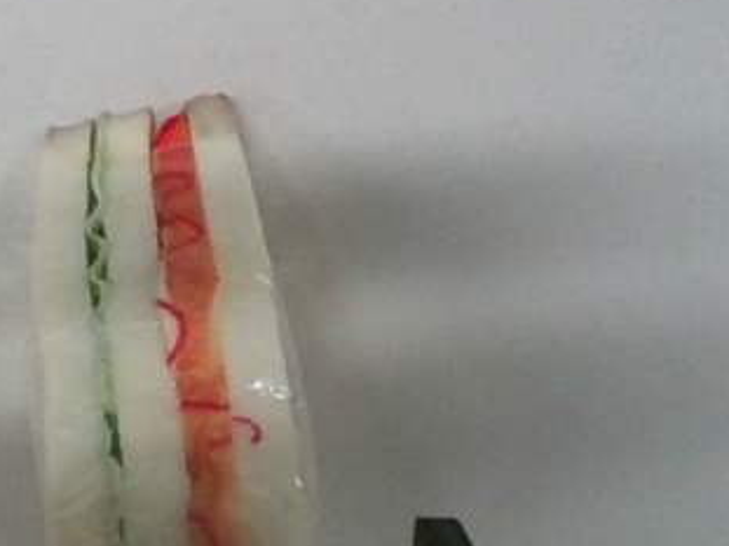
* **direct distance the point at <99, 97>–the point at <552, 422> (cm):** 15.1
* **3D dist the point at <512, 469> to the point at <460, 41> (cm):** 11.8
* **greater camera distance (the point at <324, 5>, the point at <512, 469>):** point at <512, 469>
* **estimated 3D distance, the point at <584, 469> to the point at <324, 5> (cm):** 14.7
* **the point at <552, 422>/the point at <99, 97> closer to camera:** point at <99, 97>
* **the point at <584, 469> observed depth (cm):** 26.9
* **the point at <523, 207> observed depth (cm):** 24.7
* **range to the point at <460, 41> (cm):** 23.2
